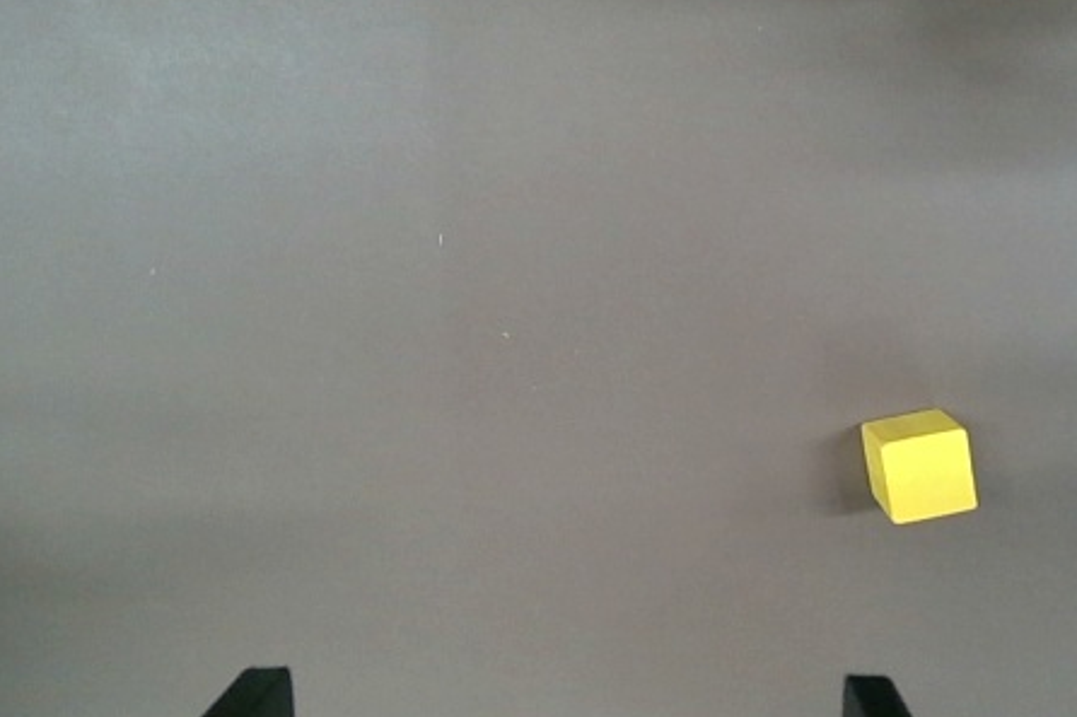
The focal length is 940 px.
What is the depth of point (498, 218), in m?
0.55
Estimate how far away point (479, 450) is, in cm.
57.6
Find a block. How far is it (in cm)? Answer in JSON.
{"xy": [923, 467], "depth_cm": 53.0}
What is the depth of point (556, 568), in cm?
59.1
